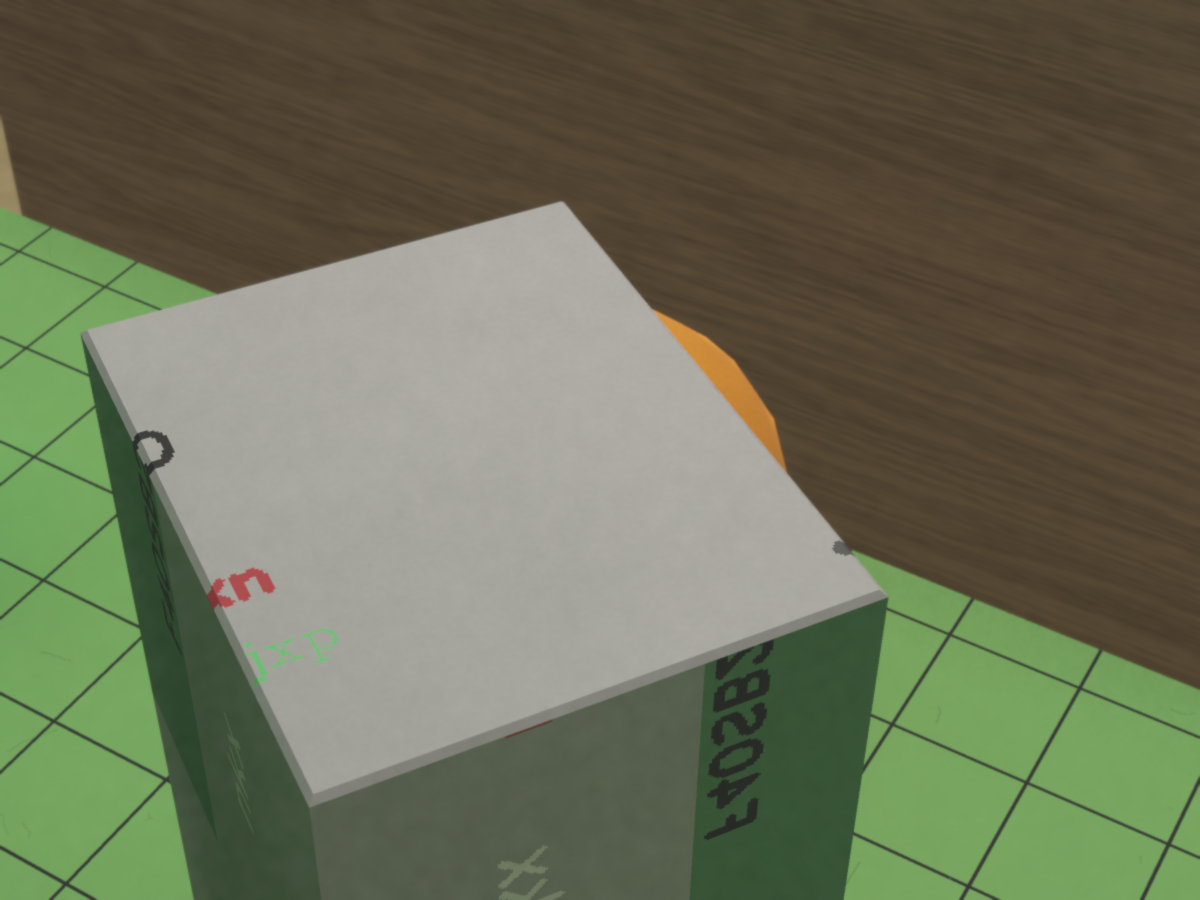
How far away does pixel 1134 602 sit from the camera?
22.67 inches

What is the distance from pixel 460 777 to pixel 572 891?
0.030m

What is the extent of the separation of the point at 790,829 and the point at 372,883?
0.185 feet

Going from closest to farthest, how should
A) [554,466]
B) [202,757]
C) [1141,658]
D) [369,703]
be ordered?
[369,703], [554,466], [202,757], [1141,658]

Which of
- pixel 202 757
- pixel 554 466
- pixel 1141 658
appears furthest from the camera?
pixel 1141 658

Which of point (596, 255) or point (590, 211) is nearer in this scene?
point (596, 255)

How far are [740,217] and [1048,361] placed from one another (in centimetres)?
9.3

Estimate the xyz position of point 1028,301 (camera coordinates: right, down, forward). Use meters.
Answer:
(0.111, -0.039, 0.535)

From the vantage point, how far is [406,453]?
0.800ft

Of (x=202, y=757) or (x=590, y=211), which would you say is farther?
(x=590, y=211)

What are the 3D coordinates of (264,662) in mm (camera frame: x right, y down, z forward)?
(-36, 23, 219)

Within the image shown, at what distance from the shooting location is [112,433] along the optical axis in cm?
26.1

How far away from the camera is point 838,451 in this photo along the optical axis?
602mm

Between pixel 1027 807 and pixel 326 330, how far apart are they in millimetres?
183

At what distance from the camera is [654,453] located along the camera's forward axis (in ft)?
0.802

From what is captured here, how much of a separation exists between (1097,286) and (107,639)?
26.2 cm

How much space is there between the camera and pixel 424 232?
640mm

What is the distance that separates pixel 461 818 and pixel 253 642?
0.029 m

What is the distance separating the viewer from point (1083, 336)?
53.2 cm

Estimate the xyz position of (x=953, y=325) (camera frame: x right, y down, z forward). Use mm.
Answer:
(95, -33, 552)

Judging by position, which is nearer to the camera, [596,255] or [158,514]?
[158,514]

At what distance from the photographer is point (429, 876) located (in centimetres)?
22.2

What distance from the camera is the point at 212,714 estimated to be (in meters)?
0.252
